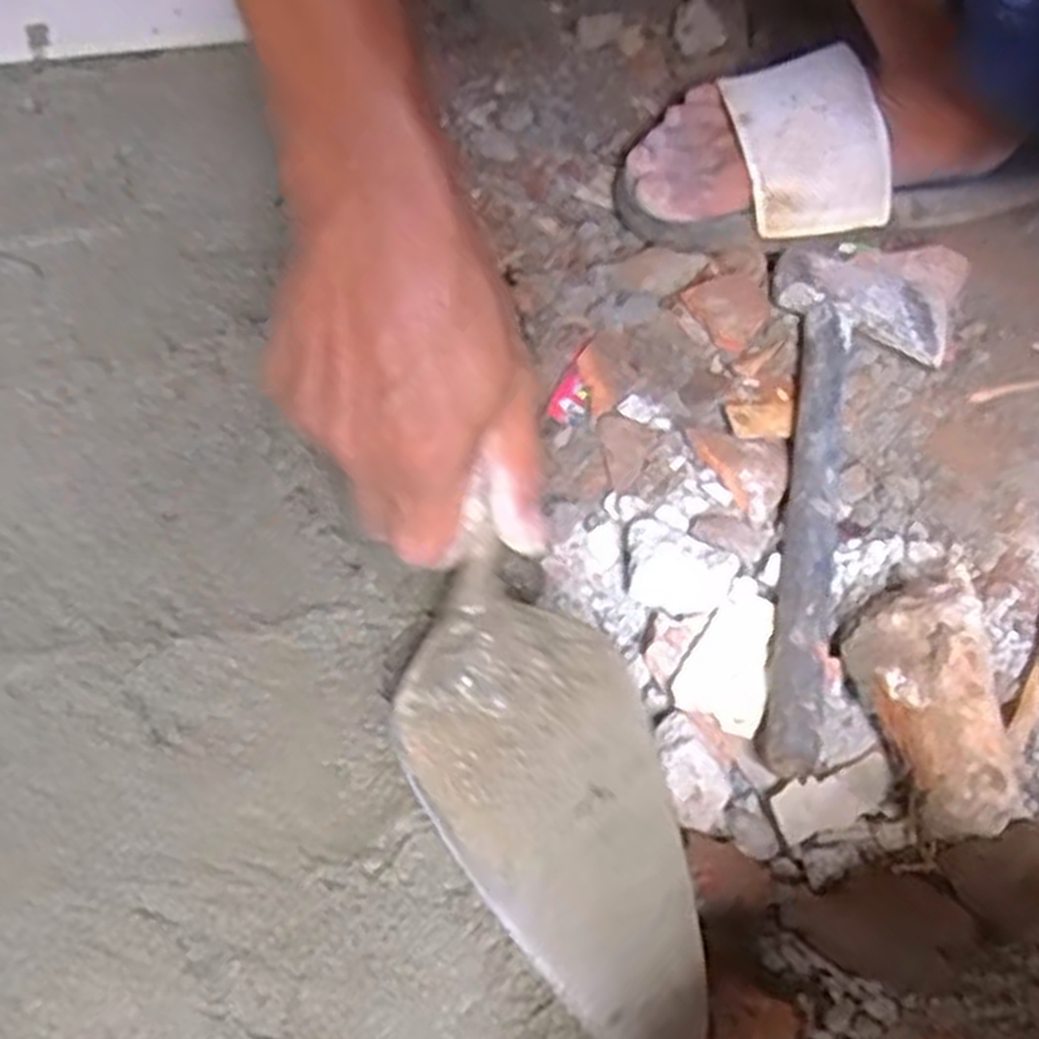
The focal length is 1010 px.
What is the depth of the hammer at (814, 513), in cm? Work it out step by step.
Edge pixels: (827, 251), (810, 775)
Real size parallel to the image plane ≈ 24.7 cm
Size in pixels = sqrt((827 - 810)^2 + (775 - 251)^2) = 524 px
Distance from the camera = focal length * real size / size in pixels = 1010 * 24.7 / 524 = 47.6 cm
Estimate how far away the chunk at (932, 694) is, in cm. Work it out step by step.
Edge pixels: (900, 587), (973, 837)
Real size parallel to the image plane ≈ 10.7 cm
Size in pixels = sqrt((973 - 900)^2 + (837 - 587)^2) = 260 px
Distance from the camera = focal length * real size / size in pixels = 1010 * 10.7 / 260 = 41.6 cm
